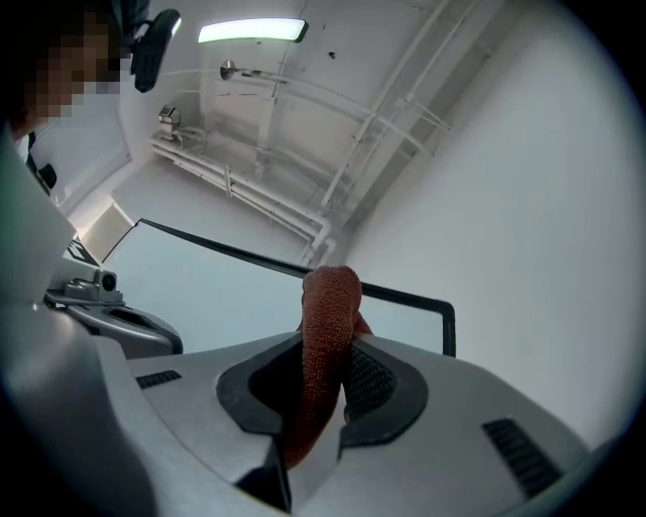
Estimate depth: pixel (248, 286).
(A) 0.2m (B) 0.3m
A

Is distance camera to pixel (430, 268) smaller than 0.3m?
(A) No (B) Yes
A

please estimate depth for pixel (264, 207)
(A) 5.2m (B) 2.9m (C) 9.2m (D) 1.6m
D

